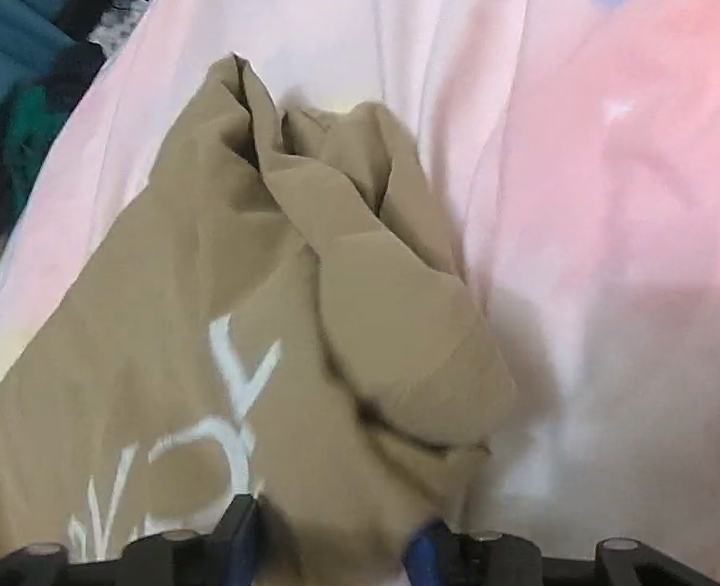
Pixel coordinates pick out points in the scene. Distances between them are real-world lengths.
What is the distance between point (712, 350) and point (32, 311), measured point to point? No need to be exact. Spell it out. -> Forty centimetres.
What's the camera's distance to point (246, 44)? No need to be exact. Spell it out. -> Thirty-three centimetres.
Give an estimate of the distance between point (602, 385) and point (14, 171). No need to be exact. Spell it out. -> One hundred nineteen centimetres.
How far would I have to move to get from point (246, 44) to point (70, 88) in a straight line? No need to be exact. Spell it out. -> Eighty-four centimetres.
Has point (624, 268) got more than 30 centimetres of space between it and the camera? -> Nope.
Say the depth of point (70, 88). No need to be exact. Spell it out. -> Ninety-nine centimetres.
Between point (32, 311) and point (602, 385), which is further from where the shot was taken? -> Point (32, 311).
